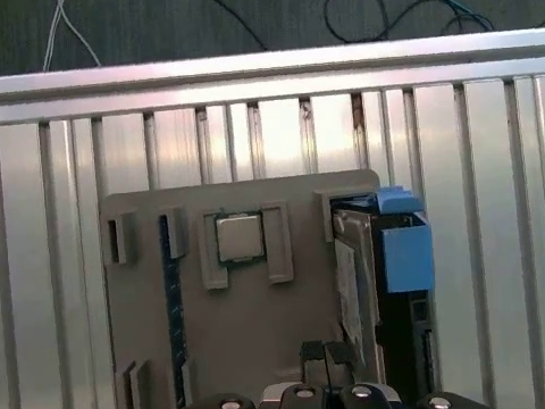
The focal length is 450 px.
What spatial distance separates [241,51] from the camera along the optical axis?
3.868ft

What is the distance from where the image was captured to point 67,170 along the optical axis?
0.35 meters

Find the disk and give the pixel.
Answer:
(358, 288)

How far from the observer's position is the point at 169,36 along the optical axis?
1.19m

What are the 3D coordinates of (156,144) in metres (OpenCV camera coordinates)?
(-0.088, -0.046, 0.347)

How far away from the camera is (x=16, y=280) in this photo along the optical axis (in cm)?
35.2

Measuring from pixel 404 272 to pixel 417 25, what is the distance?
1.15 metres

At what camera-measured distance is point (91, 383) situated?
35.1 centimetres

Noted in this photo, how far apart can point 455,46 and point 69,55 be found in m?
1.13

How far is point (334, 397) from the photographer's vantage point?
4.75 inches

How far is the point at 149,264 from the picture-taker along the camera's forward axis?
1.110 feet

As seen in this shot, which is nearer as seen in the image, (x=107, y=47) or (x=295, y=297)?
(x=295, y=297)

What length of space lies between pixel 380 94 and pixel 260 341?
0.21m

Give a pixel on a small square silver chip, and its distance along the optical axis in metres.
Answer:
(239, 238), 0.326 metres

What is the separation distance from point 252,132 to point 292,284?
0.12 meters

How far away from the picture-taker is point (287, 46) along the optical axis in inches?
46.25

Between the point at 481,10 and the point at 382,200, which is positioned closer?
the point at 382,200

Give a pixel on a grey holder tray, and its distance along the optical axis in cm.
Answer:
(241, 348), 33.7 cm

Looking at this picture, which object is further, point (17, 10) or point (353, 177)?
point (17, 10)

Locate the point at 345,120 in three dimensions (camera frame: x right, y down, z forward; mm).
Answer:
(56, -64, 341)
